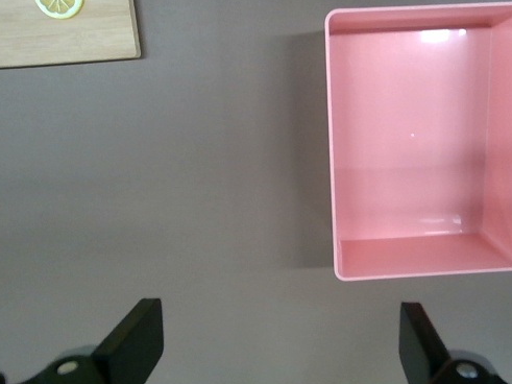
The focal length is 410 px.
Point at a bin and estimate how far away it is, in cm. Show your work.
Pixel: (434, 270)
Edges: (433, 6), (442, 273)
Apparent size = √((442 - 433)² + (273 - 6)²) = 267 px
Physical size ≈ 32.1 cm
Depth = focal length · physical size / apparent size = 410 · 32.1 / 267 = 49.3 cm
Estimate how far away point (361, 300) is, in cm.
61.6
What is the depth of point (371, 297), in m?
0.616
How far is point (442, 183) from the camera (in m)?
0.581
